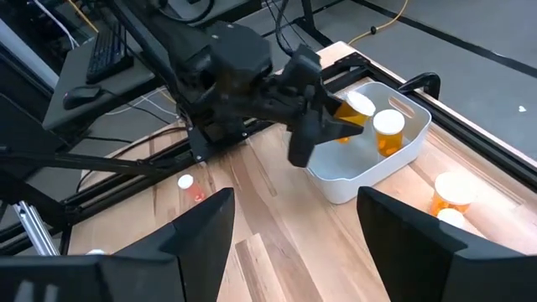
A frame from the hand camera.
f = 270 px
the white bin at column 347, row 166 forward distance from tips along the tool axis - 33.9 cm.
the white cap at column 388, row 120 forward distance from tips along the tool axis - 32.1 cm.
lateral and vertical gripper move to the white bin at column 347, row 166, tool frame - Right by 11.8 cm, down by 13.5 cm.
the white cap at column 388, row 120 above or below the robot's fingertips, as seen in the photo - Above.
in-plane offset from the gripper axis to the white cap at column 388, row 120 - Right by 17.0 cm, down by 4.8 cm.
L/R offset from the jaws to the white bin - Right by 11.8 cm.
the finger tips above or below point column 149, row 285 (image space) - Above.
